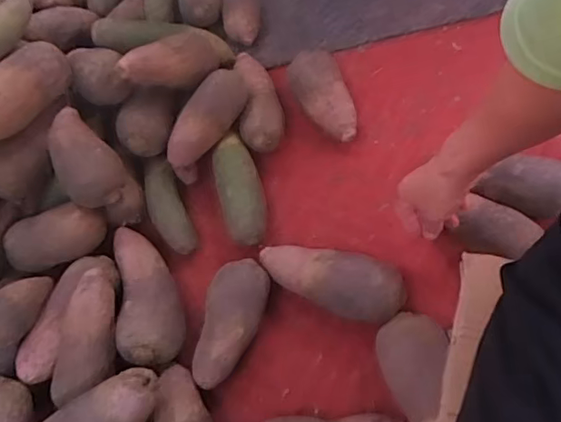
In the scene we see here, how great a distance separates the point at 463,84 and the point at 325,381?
0.482 metres

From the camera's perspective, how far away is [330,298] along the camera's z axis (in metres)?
0.602

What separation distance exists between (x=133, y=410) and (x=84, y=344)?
0.371 feet

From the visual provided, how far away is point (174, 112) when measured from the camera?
757 millimetres

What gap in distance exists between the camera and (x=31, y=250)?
0.642 m

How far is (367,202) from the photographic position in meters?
0.713

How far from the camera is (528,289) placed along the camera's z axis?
0.309 m

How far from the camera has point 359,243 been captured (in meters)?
0.694

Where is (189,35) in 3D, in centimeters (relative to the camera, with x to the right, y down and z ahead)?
(-12.5, -24.0, 71.4)

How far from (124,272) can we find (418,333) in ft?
1.177

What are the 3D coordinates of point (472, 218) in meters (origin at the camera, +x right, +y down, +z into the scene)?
(0.235, 0.009, 0.637)

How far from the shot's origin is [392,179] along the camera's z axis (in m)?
0.721

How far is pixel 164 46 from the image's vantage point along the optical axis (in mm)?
682

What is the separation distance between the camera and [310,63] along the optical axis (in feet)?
2.458

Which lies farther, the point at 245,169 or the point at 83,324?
the point at 245,169

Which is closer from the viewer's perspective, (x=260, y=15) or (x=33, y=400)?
(x=33, y=400)

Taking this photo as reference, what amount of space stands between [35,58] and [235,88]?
0.816ft

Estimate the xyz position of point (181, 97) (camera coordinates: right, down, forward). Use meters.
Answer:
(-0.144, -0.164, 0.754)

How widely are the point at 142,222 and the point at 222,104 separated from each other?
19.4 centimetres

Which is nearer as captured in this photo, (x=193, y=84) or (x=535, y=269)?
(x=535, y=269)

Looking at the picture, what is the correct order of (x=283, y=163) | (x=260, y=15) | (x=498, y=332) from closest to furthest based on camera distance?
(x=498, y=332), (x=283, y=163), (x=260, y=15)

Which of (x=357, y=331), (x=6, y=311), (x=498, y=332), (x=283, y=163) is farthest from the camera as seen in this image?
(x=283, y=163)

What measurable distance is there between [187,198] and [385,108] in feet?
1.066
